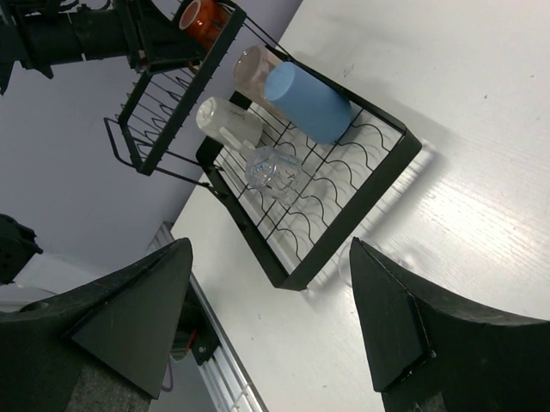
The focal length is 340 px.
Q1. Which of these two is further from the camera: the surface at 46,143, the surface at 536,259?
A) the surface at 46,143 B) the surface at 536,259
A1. A) the surface at 46,143

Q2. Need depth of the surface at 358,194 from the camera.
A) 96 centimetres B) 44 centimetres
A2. B) 44 centimetres

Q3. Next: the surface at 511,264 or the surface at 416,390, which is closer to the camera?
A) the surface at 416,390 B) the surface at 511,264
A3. A) the surface at 416,390

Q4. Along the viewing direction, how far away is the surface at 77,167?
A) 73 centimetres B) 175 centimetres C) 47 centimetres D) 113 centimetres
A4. A) 73 centimetres

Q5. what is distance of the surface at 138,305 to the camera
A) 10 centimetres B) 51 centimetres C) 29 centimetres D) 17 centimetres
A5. A) 10 centimetres

